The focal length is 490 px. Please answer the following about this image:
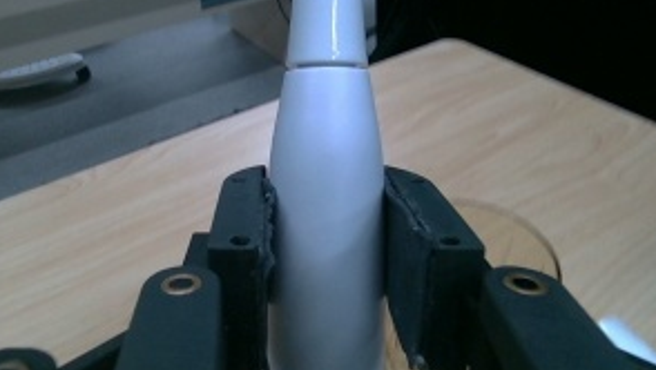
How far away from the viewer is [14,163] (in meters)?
1.309

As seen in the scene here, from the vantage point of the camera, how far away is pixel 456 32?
1480 millimetres

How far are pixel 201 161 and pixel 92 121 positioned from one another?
122.7cm

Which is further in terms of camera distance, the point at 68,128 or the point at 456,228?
the point at 68,128

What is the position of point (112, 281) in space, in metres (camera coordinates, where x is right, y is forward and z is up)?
(-0.157, 0.338, -0.071)

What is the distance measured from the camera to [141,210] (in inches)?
15.54

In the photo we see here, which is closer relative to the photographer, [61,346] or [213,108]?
[61,346]

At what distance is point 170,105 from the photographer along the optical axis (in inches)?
61.30

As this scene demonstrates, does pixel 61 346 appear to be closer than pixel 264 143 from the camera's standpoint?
Yes

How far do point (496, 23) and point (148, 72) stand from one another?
1174 millimetres

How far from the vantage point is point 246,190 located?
0.311ft

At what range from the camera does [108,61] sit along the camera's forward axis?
5.843ft

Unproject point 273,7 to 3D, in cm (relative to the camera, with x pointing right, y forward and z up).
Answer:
(-19.1, 165.4, 61.2)

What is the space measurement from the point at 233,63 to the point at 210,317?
1.820 m

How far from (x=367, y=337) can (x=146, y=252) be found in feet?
0.988

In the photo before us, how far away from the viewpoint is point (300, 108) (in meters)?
0.094

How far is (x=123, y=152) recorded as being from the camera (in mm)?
1359

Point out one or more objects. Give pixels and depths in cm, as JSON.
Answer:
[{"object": "toothbrush", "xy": [324, 137], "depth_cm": 9.3}]
